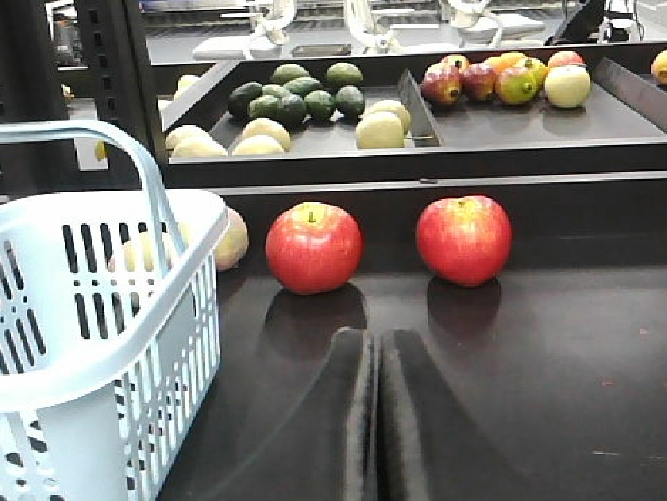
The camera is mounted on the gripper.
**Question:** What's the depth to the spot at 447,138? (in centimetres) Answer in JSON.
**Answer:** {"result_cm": 116.1}

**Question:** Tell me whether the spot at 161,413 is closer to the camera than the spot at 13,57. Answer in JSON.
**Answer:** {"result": true}

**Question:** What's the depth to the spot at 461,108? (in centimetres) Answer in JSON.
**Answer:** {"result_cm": 133.5}

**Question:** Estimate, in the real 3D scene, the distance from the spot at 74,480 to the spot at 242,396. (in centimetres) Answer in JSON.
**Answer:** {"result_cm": 19.4}

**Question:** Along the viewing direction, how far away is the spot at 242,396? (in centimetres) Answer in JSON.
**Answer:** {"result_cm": 58.4}

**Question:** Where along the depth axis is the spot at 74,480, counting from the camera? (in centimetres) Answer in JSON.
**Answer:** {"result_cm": 40.2}

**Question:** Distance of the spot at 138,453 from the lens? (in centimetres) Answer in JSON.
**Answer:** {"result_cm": 44.6}

